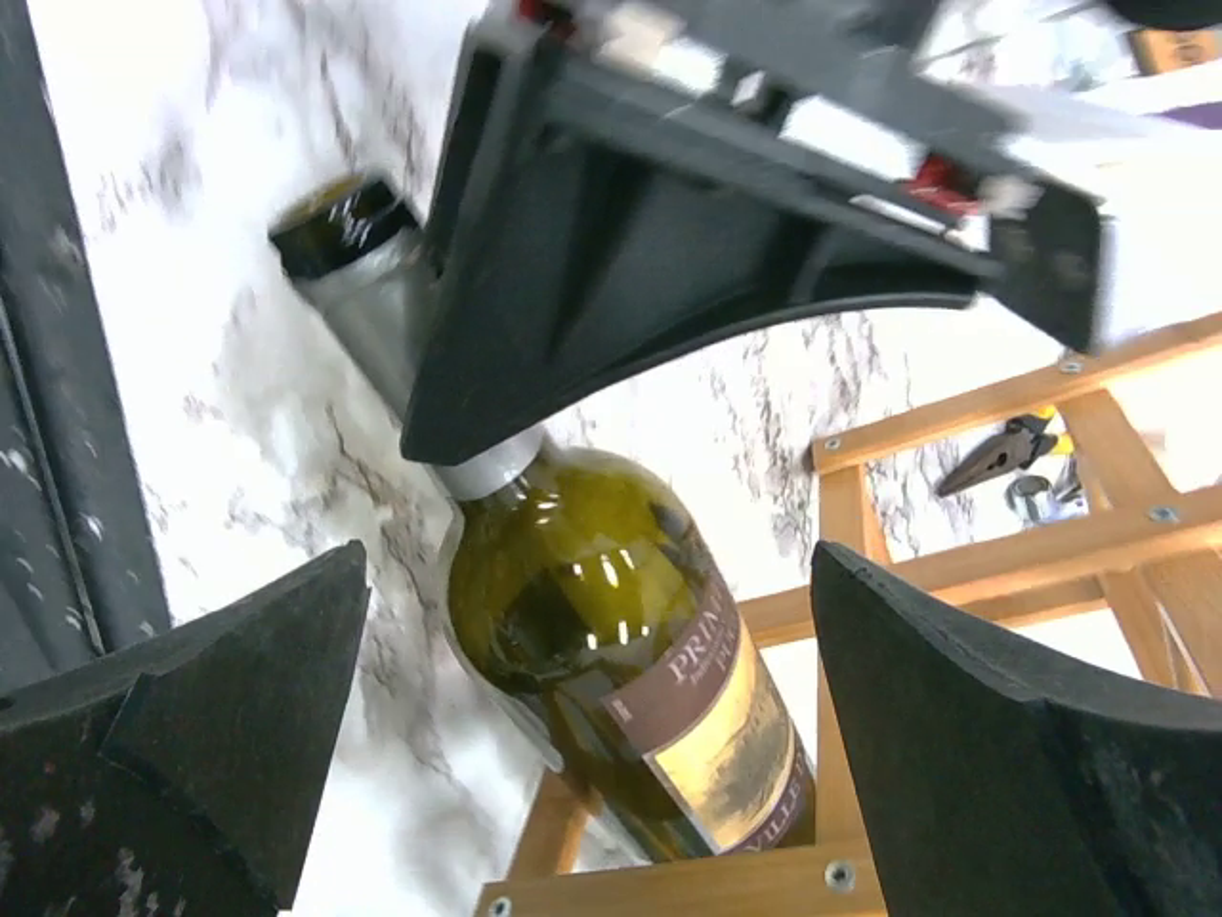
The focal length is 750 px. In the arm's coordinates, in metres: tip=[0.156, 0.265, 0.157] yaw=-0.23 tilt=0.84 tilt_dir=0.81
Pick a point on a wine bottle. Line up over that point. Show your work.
Wine bottle: pixel (592, 606)
Where the gripper would land: (512, 519)
Error right in the picture: about 0.015 m
Error up in the picture: about -0.022 m
Picture right, in the arm's axes = (cos(yaw), sin(yaw)) = (cos(-0.23), sin(-0.23)) = (0.974, -0.228)
Picture up, in the arm's axes = (-sin(yaw), cos(yaw)) = (0.228, 0.974)
Move = error right * picture right + error up * picture up = 0.015 * (0.974, -0.228) + (-0.022) * (0.228, 0.974) = (0.010, -0.025) m
New position = tip + move = (0.156, 0.265) + (0.010, -0.025) = (0.166, 0.240) m
Length of the move = sqrt(0.010^2 + (-0.025)^2) = 0.027 m
Lined up already (within 0.02 m)? 0.027 >= 0.02, so no
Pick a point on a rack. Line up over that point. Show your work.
Rack: pixel (1138, 558)
Where the gripper would land: (512, 519)
Error right in the picture: about 0.177 m
Error up in the picture: about -0.025 m
Picture right, in the arm's axes = (cos(yaw), sin(yaw)) = (cos(-0.23), sin(-0.23)) = (0.974, -0.228)
Picture up, in the arm's axes = (-sin(yaw), cos(yaw)) = (0.228, 0.974)
Move = error right * picture right + error up * picture up = 0.177 * (0.974, -0.228) + (-0.025) * (0.228, 0.974) = (0.167, -0.065) m
New position = tip + move = (0.156, 0.265) + (0.167, -0.065) = (0.323, 0.200) m
Length of the move = sqrt(0.167^2 + (-0.065)^2) = 0.179 m
Lined up already (within 0.02 m)? 0.179 >= 0.02, so no
